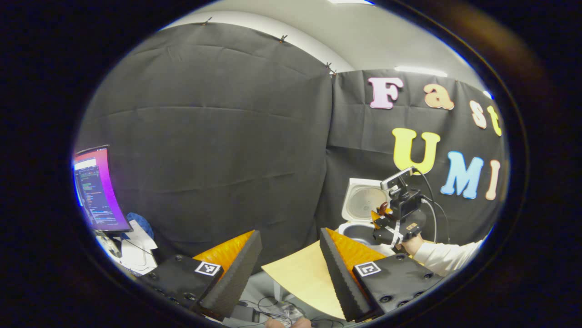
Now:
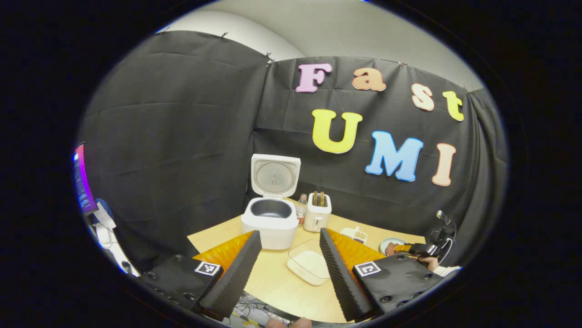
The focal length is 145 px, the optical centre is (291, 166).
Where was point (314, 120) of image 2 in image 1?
[395, 139]
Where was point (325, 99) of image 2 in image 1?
[403, 118]
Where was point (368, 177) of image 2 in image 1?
[442, 198]
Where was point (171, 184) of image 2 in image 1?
[237, 206]
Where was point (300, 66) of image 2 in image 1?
[369, 79]
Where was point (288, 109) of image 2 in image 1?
[364, 126]
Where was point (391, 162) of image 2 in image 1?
[461, 182]
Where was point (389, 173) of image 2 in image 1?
[459, 192]
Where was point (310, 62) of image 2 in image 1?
[379, 75]
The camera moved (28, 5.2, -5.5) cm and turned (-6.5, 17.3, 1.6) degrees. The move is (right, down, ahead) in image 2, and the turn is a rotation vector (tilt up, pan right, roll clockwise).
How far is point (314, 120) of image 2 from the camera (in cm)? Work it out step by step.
Match in image 1: (395, 139)
Lens distortion: too large to triangulate
Depth by eye ≈ 102.7 cm
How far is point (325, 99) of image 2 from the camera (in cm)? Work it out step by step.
Match in image 1: (403, 118)
Lens distortion: too large to triangulate
Depth by eye ≈ 96.9 cm
